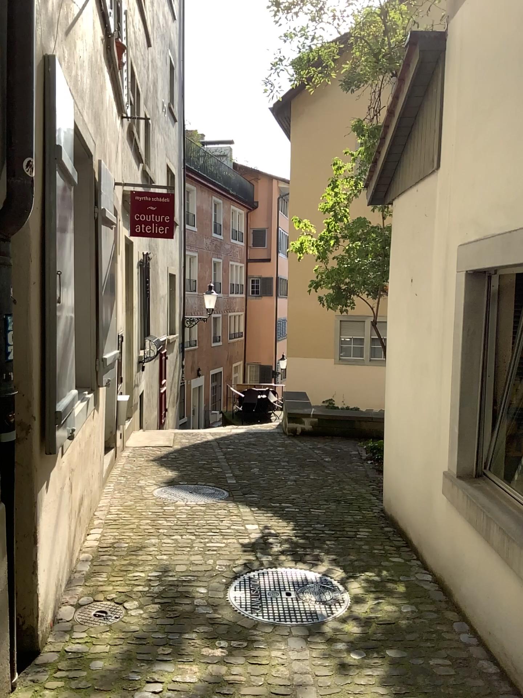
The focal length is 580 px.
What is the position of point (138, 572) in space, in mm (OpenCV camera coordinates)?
(-758, 1381, 3559)

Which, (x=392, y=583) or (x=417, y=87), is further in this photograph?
(x=417, y=87)

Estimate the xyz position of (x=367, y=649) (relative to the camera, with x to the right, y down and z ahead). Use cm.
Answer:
(50, 144, 277)

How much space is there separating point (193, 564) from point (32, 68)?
114 inches

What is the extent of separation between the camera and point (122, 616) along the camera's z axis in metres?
3.01

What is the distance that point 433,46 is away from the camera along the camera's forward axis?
12.3 feet

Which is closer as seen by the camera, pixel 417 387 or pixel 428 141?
pixel 428 141

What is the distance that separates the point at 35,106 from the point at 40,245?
56cm

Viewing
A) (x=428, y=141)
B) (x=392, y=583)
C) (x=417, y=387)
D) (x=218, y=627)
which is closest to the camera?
(x=218, y=627)

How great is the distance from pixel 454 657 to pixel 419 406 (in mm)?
1657

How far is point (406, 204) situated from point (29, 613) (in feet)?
12.1

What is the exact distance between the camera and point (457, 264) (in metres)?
3.19

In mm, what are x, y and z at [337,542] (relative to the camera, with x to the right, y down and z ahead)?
(545, 1417, 4211)

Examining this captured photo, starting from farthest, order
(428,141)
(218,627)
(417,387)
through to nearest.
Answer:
(417,387) > (428,141) > (218,627)

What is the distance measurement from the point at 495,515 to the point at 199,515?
104 inches

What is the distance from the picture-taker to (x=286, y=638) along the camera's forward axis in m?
2.86

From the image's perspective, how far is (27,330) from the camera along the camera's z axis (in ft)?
8.12

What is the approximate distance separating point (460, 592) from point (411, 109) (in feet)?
10.7

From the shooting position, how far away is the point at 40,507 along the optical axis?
267cm

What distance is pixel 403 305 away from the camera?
4.57m

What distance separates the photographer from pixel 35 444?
254 cm

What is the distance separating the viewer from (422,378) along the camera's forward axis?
393 cm
